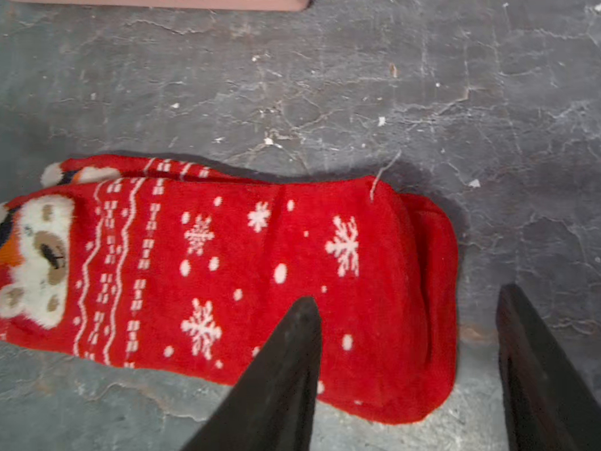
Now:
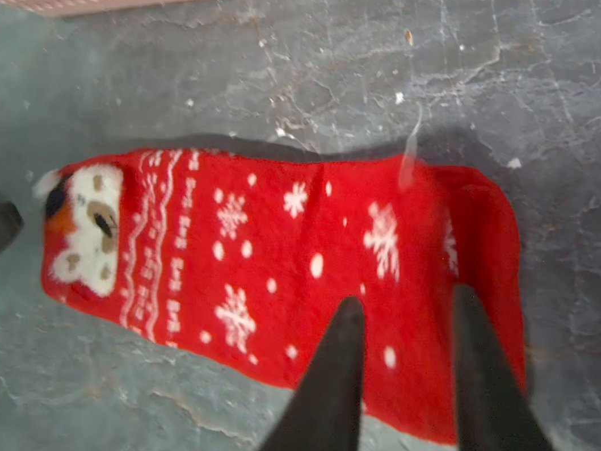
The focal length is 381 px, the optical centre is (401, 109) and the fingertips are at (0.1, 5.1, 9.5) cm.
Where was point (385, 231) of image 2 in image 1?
[346, 239]
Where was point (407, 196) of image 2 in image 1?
[370, 209]
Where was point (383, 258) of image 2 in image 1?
[344, 261]
